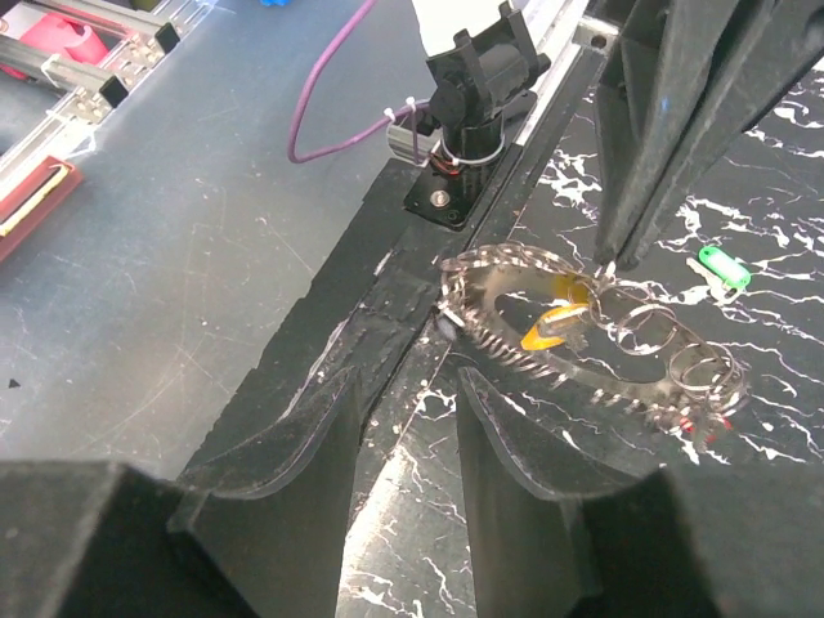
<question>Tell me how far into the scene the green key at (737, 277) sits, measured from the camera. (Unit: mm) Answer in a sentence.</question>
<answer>In camera coordinates, the green key at (737, 277) has a depth of 447 mm.</answer>
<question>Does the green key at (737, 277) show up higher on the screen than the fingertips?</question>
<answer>Yes.</answer>
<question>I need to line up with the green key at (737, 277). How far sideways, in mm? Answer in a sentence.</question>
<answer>Measured sideways from the fingers, the position of the green key at (737, 277) is 291 mm right.</answer>
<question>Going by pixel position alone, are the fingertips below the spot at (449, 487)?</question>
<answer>No.</answer>
